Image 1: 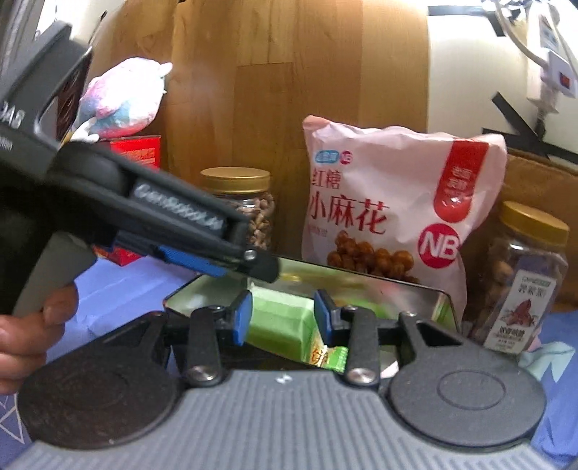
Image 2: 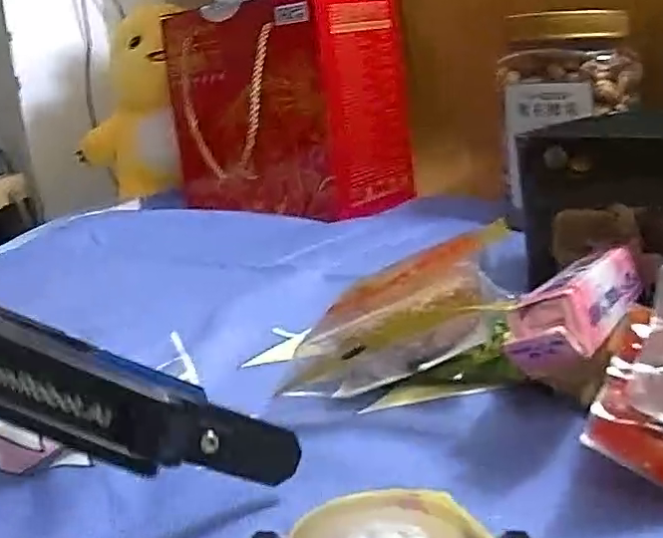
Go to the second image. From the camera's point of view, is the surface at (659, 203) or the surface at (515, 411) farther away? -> the surface at (659, 203)
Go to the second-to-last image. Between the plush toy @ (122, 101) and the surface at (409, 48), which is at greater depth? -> the plush toy @ (122, 101)
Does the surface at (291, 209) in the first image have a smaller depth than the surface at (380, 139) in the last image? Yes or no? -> yes
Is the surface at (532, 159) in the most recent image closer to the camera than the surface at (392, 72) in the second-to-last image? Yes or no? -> no
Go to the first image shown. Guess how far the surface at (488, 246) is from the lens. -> 22.9 cm
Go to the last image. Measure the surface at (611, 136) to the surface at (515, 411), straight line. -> 13.9 cm
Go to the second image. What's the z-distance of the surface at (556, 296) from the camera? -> 22.2 cm
